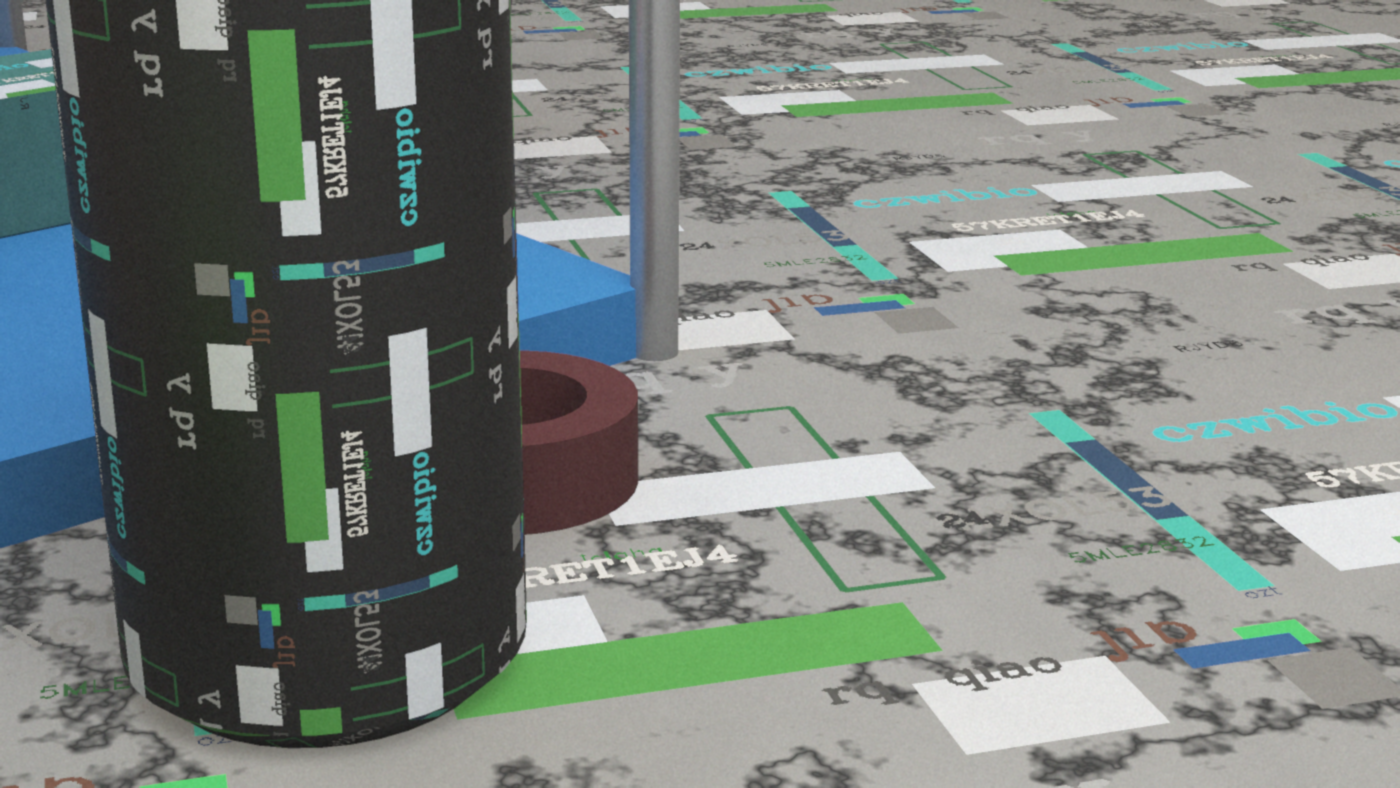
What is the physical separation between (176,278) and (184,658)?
6.3 centimetres

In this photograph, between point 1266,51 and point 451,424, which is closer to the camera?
point 451,424

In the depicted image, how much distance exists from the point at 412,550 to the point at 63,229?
0.831 ft

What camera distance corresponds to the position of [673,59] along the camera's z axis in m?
0.447

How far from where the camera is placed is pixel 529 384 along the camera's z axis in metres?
0.416

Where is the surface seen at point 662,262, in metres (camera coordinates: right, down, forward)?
(-0.009, -0.031, 0.464)

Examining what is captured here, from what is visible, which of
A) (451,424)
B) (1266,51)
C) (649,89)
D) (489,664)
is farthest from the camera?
(1266,51)

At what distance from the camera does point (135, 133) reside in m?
0.271

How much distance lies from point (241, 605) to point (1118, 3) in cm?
71.3

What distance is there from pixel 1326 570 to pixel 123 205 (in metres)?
0.230

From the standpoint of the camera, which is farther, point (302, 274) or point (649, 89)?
point (649, 89)

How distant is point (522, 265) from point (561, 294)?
0.025 m

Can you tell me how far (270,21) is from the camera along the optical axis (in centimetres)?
26.2

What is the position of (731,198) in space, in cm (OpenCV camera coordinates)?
(1.0, -6.1, 60.5)

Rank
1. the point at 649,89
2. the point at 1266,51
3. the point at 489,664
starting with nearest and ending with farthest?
the point at 489,664
the point at 649,89
the point at 1266,51

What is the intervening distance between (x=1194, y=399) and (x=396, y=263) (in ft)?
0.770

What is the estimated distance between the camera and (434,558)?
0.986ft

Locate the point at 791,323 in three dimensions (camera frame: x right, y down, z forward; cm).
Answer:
(2.3, -1.8, 49.9)

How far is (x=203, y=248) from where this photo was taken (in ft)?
0.898

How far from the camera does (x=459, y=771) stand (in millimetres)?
304

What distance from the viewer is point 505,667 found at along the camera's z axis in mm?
322

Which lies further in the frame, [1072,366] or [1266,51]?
[1266,51]

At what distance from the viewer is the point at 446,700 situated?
0.310 meters
